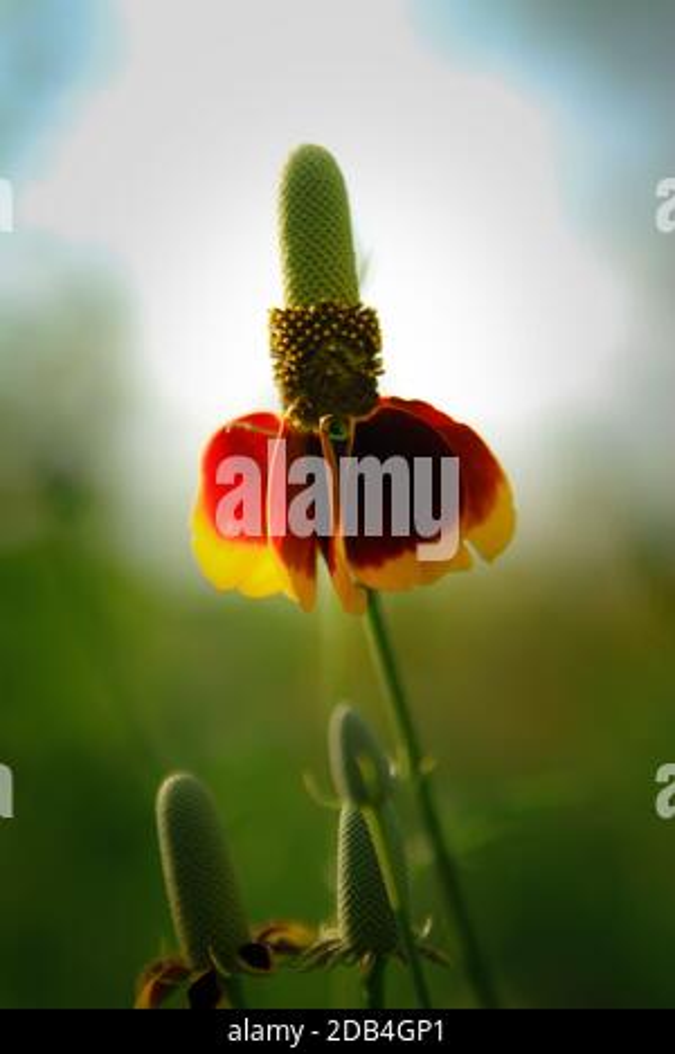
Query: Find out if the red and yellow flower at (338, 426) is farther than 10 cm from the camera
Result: Yes.
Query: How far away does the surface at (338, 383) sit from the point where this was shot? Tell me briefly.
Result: Maybe 25.5 cm.
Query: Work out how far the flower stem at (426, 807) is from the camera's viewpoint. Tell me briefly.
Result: 22.4 cm.
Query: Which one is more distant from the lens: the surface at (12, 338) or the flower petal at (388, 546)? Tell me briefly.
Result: The surface at (12, 338), it's more distant.
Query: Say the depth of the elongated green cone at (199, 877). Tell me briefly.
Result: Close to 22.9 cm.
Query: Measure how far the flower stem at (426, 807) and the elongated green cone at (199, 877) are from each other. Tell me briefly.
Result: About 2.9 cm.
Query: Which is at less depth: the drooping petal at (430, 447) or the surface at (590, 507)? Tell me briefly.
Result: Should be the drooping petal at (430, 447).
